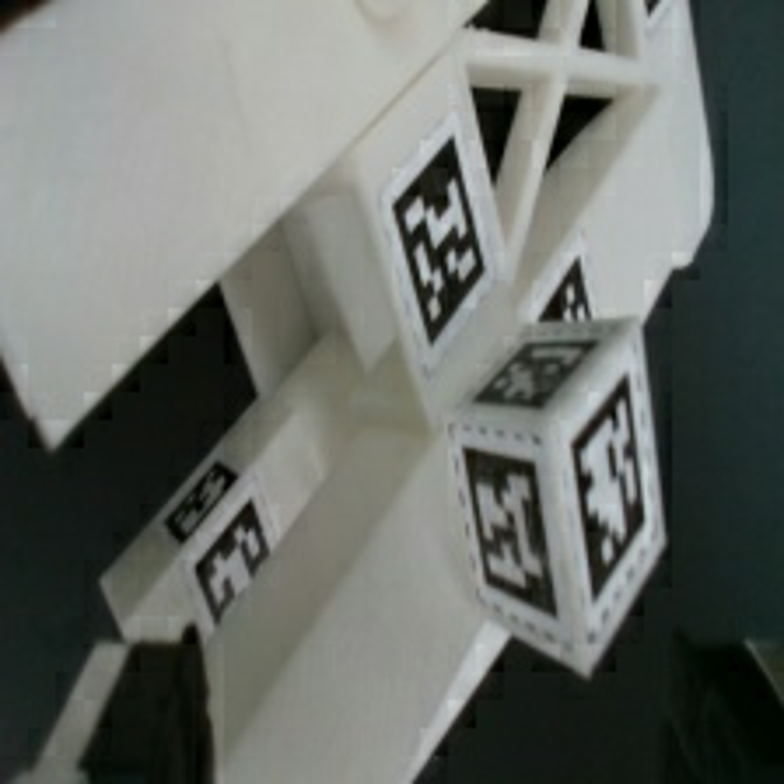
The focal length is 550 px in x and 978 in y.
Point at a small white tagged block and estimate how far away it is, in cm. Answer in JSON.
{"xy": [554, 456], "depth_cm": 9.5}
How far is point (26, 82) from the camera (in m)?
0.07
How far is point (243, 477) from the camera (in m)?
0.16
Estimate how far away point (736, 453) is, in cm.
24.5
